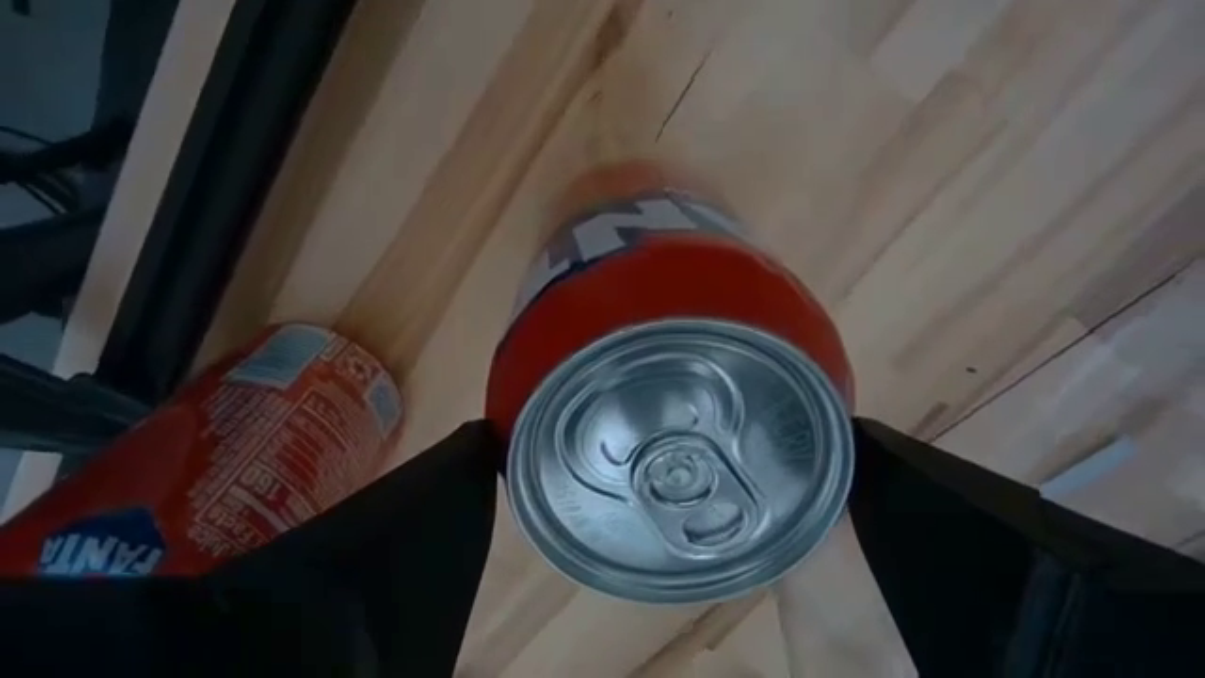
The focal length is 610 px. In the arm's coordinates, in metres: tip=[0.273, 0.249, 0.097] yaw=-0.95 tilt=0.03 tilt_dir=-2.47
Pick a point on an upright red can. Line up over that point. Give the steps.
Upright red can: at (674, 443)
Going straight down, the gripper lands at: (663, 451)
Error right in the image ~ 0.001 m
Error up in the image ~ 0.008 m
Image right, in the arm's axes = (cos(yaw), sin(yaw)) = (cos(-0.95), sin(-0.95)) = (0.582, -0.813)
Image up, in the arm's axes = (-sin(yaw), cos(yaw)) = (0.813, 0.582)
Move = error right * image right + error up * image up = 0.001 * (0.582, -0.813) + 0.008 * (0.813, 0.582) = (0.007, 0.004) m
Goal = tip + move = (0.273, 0.249) + (0.007, 0.004) = (0.280, 0.253) m
Distance to move = sqrt(0.007**2 + 0.004**2) = 0.008 m
Lined up before moving (within 0.02 m)? 0.008 < 0.02, so yes
